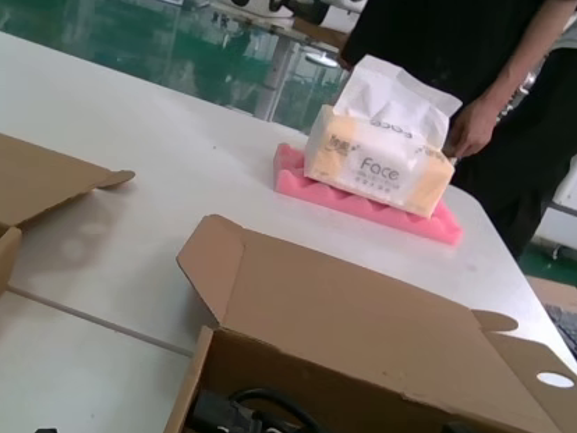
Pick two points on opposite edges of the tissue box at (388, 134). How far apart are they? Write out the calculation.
Actual span: about 15.6 cm
Endpoints: (320, 109), (445, 156)
Span in pixels = sqrt((445 - 320)^2 + (156 - 109)^2) = 134 px
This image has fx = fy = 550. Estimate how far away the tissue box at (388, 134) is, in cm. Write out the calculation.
Depth = focal length * actual span / span in pixels = 550 * 15.6 / 134 = 64.0 cm
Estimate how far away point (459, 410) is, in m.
0.331
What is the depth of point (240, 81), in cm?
462.2
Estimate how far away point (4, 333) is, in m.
0.350
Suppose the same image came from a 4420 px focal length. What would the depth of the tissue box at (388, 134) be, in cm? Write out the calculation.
Depth = focal length * actual span / span in pixels = 4420 * 15.6 / 134 = 514.6 cm
